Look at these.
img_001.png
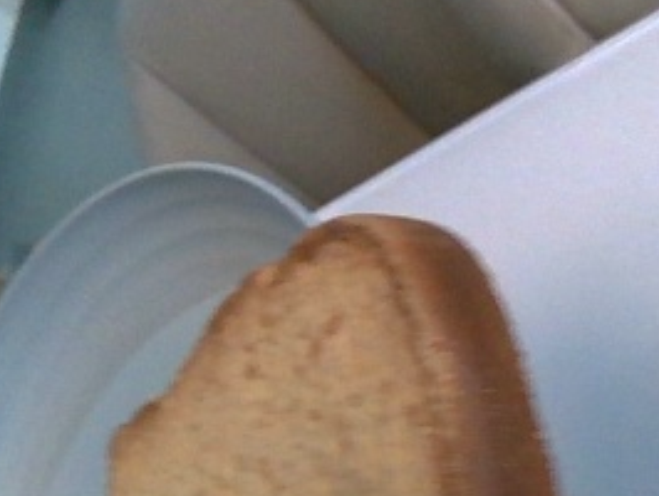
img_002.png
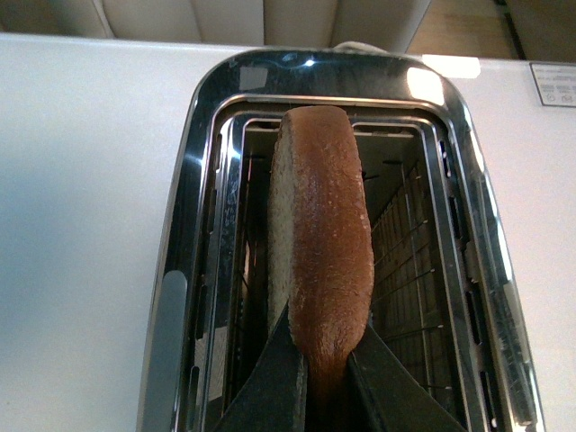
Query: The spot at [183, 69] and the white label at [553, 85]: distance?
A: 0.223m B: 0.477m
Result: B
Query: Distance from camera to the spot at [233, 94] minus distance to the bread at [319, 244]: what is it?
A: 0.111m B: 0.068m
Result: A
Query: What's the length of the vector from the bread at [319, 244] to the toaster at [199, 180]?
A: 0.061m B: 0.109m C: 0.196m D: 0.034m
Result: B
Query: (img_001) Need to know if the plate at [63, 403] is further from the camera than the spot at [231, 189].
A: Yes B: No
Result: A
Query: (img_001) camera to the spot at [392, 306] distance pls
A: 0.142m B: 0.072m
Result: A
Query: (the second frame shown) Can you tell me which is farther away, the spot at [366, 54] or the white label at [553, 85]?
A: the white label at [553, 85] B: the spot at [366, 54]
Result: A
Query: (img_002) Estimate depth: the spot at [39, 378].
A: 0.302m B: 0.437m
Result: A
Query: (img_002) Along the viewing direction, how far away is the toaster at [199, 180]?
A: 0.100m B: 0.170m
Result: B
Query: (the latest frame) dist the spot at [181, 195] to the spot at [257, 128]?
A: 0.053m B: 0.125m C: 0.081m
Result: A
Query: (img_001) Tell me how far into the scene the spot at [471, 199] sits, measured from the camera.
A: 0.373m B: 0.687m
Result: B
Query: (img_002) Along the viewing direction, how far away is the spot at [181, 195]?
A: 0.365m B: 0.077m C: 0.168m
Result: C
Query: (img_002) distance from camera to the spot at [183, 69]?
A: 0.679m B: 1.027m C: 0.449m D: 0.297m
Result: C
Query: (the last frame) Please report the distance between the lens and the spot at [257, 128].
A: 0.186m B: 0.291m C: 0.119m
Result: A
